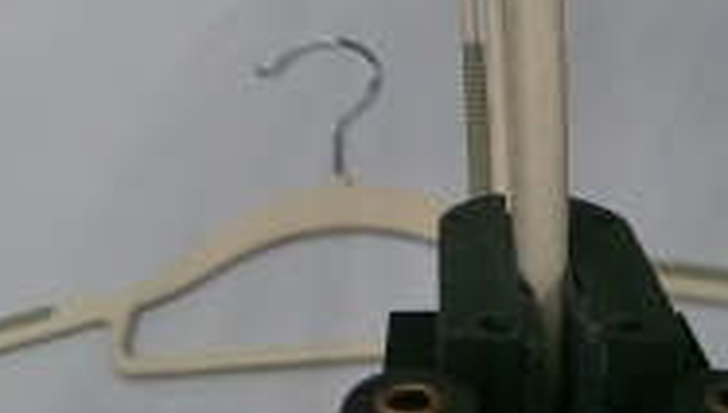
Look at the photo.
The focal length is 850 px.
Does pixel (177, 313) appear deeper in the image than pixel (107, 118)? no
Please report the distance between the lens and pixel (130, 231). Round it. about 33 cm
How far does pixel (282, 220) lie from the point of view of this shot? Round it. about 32 cm
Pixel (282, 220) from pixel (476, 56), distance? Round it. about 10 cm
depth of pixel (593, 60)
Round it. about 34 cm
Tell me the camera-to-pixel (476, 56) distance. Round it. about 34 cm
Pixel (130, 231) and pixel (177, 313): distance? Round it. about 4 cm
